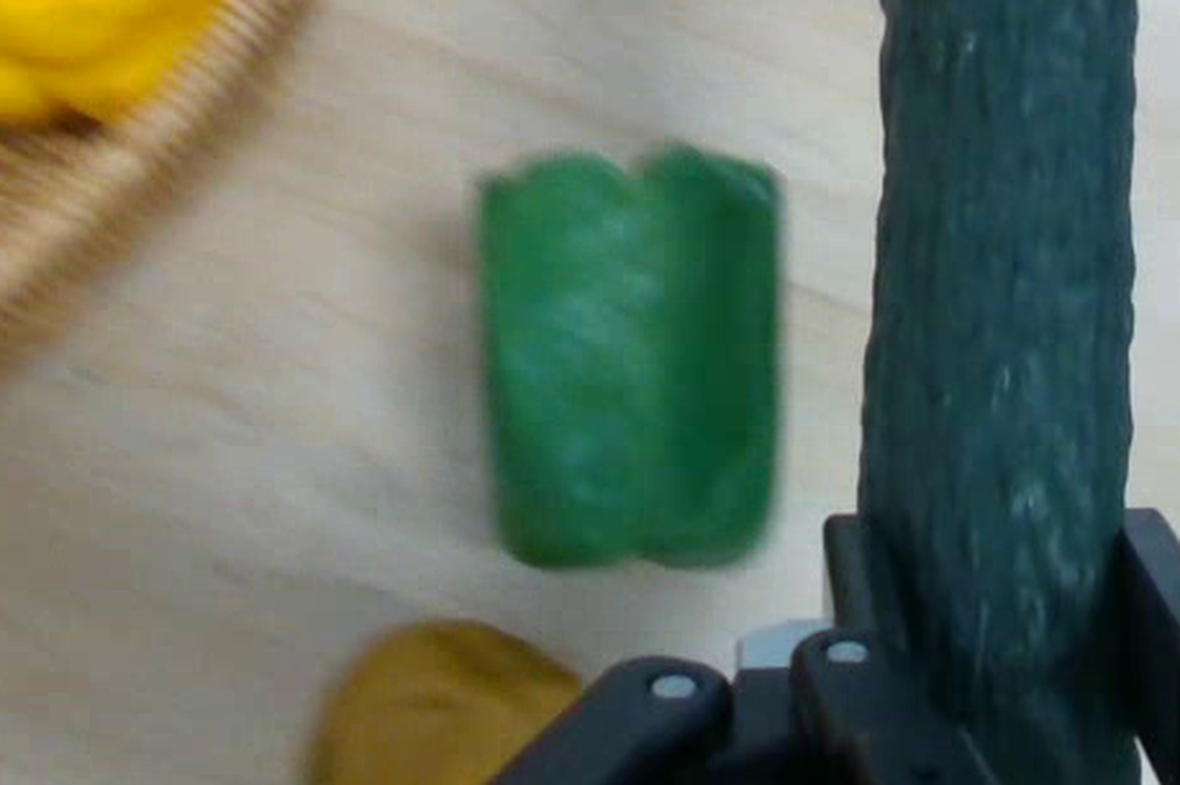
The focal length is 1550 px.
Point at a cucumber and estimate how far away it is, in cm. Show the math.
Pixel: (1001, 193)
Endpoints: (872, 324), (1131, 324)
Apparent span = 1131 − 872 = 259 px
Physical span ≈ 3.1 cm
Depth = focal length × physical span / apparent span = 1550 × 3.1 / 259 = 18.6 cm
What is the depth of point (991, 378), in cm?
17.7
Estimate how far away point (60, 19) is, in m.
0.280
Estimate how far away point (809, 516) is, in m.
0.341
